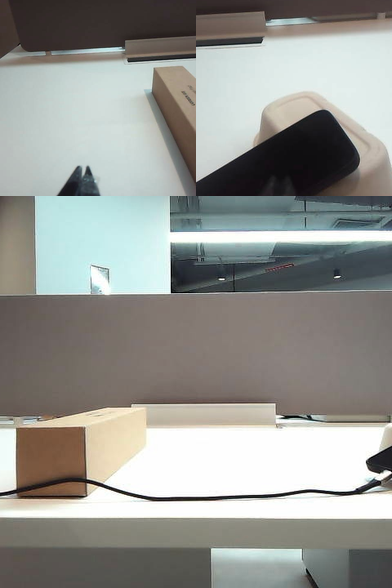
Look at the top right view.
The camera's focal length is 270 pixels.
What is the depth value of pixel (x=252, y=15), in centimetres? approximately 73.9 cm
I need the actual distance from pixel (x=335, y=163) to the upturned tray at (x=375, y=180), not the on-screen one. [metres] approximately 0.049 m
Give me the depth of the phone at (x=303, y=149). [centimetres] approximately 24.7 cm
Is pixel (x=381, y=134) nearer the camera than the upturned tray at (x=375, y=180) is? no
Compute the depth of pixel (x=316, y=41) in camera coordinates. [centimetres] approximately 66.4 cm
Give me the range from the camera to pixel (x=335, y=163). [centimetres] approximately 22.2 cm
